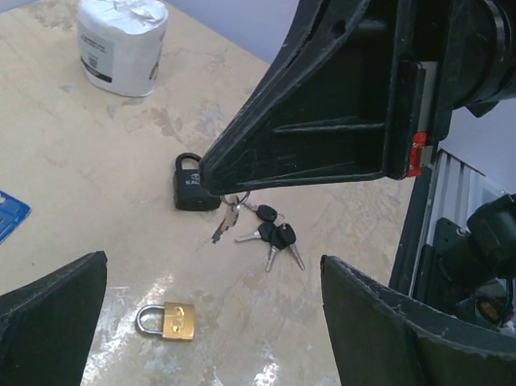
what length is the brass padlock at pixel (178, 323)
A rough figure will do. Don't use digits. two inches
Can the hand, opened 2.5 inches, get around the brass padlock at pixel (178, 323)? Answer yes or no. yes
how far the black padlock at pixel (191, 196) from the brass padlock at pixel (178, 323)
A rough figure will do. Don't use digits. six inches
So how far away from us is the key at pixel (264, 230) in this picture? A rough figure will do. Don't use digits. nineteen inches
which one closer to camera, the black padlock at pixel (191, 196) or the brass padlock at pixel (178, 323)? the brass padlock
